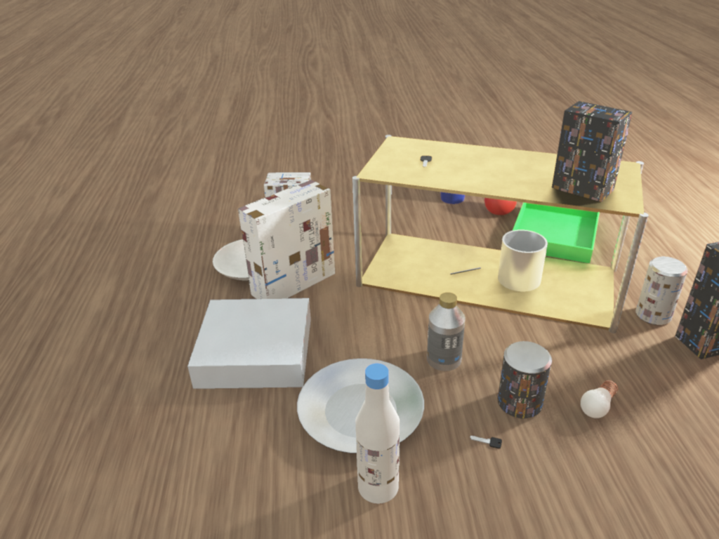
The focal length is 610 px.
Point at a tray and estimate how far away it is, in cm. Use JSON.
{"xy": [561, 229], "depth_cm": 149.5}
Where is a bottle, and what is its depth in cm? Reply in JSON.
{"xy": [446, 334], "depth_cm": 105.5}
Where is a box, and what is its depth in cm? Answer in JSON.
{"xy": [590, 149], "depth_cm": 104.7}
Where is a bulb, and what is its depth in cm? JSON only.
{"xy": [598, 399], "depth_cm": 98.0}
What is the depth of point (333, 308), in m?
1.264
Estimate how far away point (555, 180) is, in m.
1.116
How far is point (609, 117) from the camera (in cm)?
101.2
